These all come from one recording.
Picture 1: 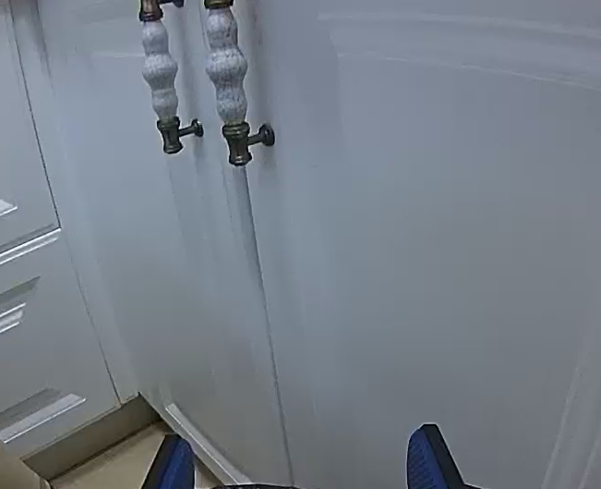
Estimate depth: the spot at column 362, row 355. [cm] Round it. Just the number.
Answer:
35
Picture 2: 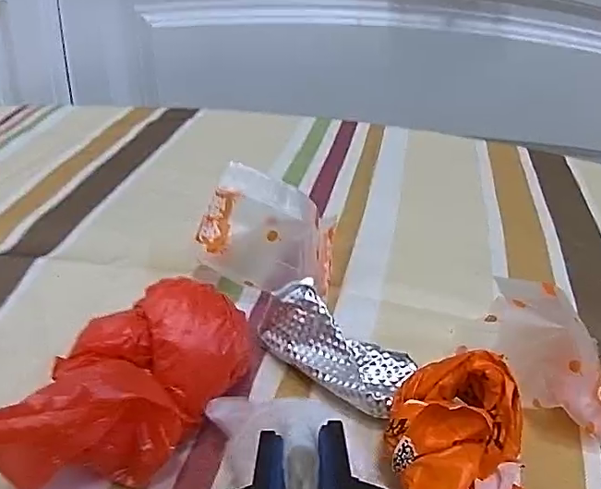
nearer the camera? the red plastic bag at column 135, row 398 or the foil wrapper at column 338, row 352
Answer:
red plastic bag
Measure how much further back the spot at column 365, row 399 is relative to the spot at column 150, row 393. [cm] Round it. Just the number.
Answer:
3
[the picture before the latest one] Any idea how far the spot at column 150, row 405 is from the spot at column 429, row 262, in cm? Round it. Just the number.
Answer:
68
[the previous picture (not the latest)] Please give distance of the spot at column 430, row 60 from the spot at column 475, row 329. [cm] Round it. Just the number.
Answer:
13
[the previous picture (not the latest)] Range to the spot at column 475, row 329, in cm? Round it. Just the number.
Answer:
27
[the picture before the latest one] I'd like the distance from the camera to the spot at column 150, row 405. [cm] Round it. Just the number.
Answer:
84
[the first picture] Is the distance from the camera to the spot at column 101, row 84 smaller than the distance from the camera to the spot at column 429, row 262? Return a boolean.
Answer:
false
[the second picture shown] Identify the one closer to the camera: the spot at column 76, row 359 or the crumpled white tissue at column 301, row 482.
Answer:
crumpled white tissue at column 301, row 482
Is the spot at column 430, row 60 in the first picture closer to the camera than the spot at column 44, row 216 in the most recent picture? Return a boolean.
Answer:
true
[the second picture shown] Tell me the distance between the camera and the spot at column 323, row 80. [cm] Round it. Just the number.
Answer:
55
